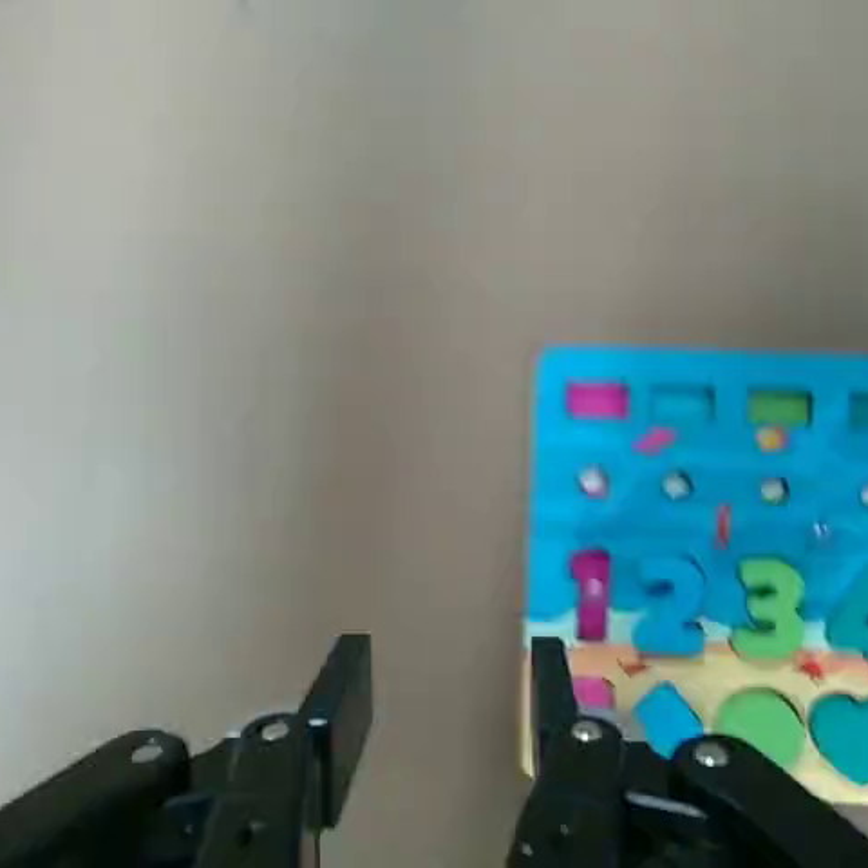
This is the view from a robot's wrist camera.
jaws-to-teal heart at (861, 738) translation (inches; count right and up and forward as positive) = +6.1, -3.2, +4.4
the green circle at (762, 727) L/R of the fingertips = right
forward reach from the jaw tips to the green circle at (762, 727) (inches) = 4.6
